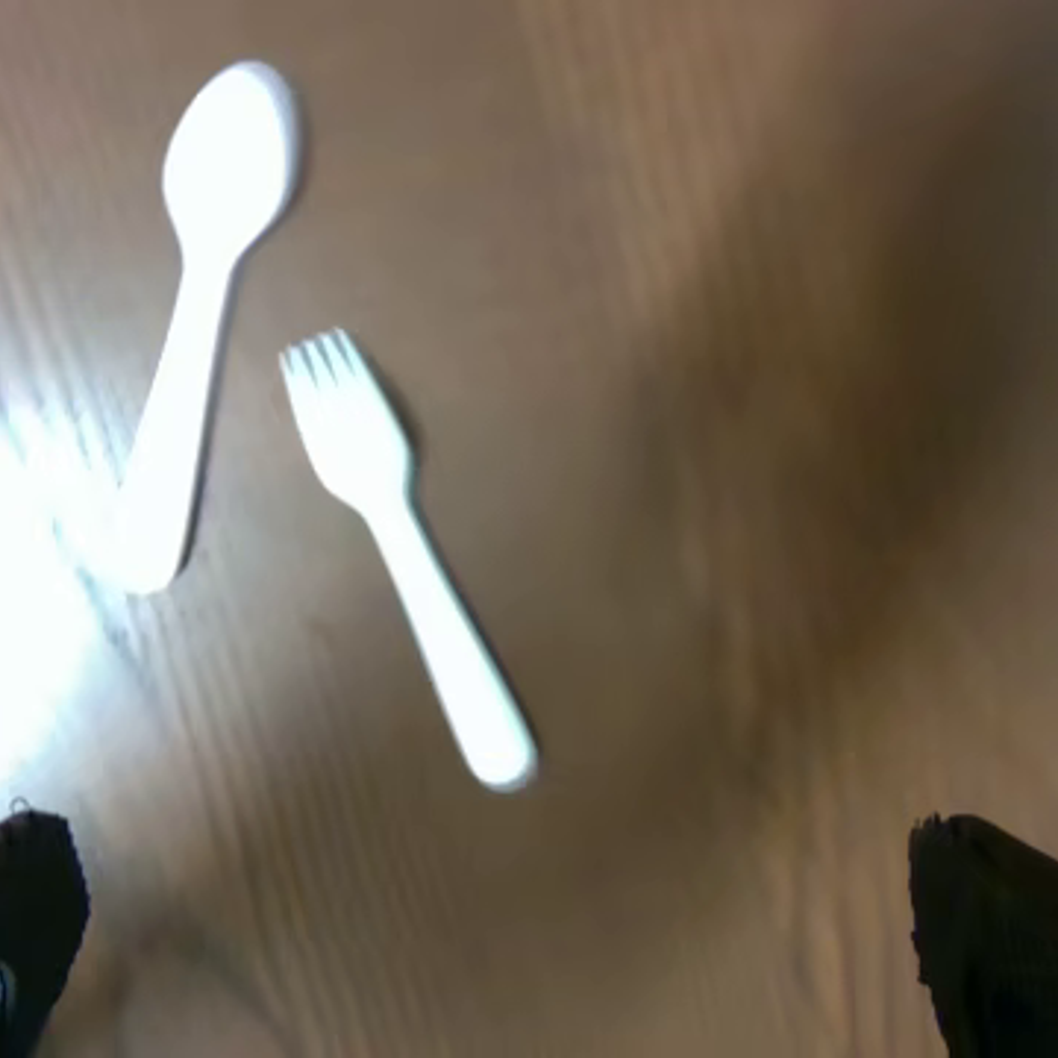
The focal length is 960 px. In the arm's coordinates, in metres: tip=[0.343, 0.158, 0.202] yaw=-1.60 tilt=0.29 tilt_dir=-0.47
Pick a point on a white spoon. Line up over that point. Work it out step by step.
White spoon: at (233, 157)
Going straight down, the gripper lands at: (401, 508)
Offset right in the image ≈ -0.048 m
Offset up in the image ≈ 0.104 m
Image right, in the arm's axes = (cos(yaw), sin(yaw)) = (cos(-1.60), sin(-1.60)) = (-0.029, -1.000)
Image up, in the arm's axes = (-sin(yaw), cos(yaw)) = (1.000, -0.029)
Move = offset right × image right + offset up × image up = -0.048 × (-0.029, -1.000) + 0.104 × (1.000, -0.029) = (0.105, 0.045) m
Target = tip + move = (0.343, 0.158) + (0.105, 0.045) = (0.448, 0.203) m
Length of the move = √(0.105² + 0.045²) = 0.114 m
Already lined up (within 0.02 m)? 0.114 ≥ 0.02, so no
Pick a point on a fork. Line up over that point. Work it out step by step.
Fork: at (351, 430)
Going straight down, the gripper lands at: (401, 508)
Offset right in the image ≈ -0.015 m
Offset up in the image ≈ 0.025 m
Image right, in the arm's axes = (cos(yaw), sin(yaw)) = (cos(-1.60), sin(-1.60)) = (-0.029, -1.000)
Image up, in the arm's axes = (-sin(yaw), cos(yaw)) = (1.000, -0.029)
Move = offset right × image right + offset up × image up = -0.015 × (-0.029, -1.000) + 0.025 × (1.000, -0.029) = (0.025, 0.014) m
Target = tip + move = (0.343, 0.158) + (0.025, 0.014) = (0.368, 0.172) m
Length of the move = √(0.025² + 0.014²) = 0.029 m
Already lined up (within 0.02 m)? 0.029 ≥ 0.02, so no
